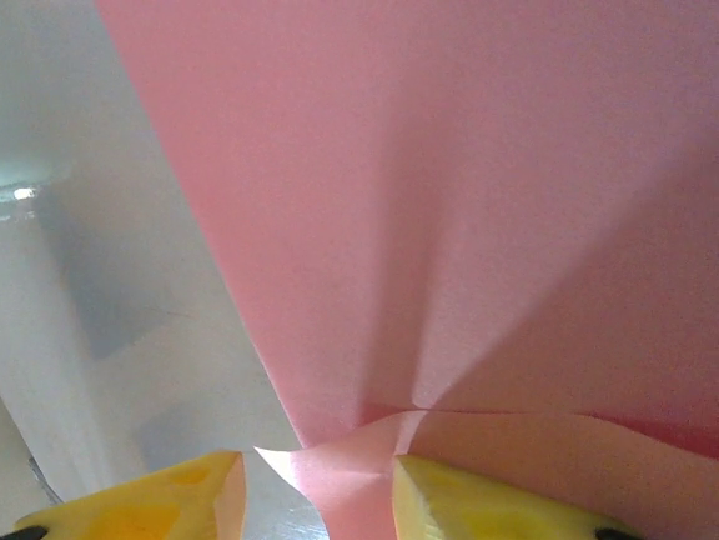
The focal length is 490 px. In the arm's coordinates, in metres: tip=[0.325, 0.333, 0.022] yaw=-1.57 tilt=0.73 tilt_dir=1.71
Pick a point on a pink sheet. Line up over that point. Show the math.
Pink sheet: pixel (453, 200)
Spot straight below the gripper: (350, 451)
Gap right in the image ≈ 0.014 m
Gap up in the image ≈ 0.057 m
Image right, in the arm's axes = (cos(yaw), sin(yaw)) = (cos(-1.57), sin(-1.57)) = (0.001, -1.000)
Image up, in the arm's axes = (-sin(yaw), cos(yaw)) = (1.000, 0.001)
Move = gap right * image right + gap up * image up = 0.014 * (0.001, -1.000) + 0.057 * (1.000, 0.001) = (0.057, -0.014) m
Goal = tip + move = (0.325, 0.333) + (0.057, -0.014) = (0.382, 0.319) m
Distance to move = sqrt(0.057^2 + (-0.014)^2) = 0.059 m
Lined up to begin with (within 0.02 m)? 0.059 >= 0.02, so no
